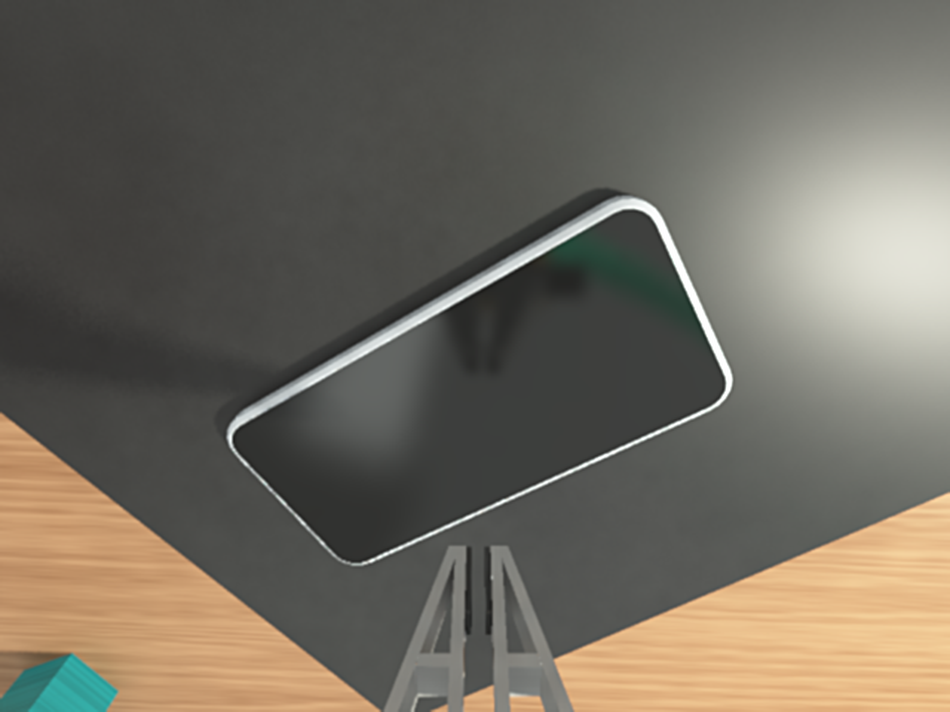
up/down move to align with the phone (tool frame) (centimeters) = 1.7 up
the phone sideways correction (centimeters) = 0.4 to the right
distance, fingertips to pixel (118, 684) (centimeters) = 22.7
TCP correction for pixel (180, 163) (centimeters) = 7.8 to the left, 7.8 up
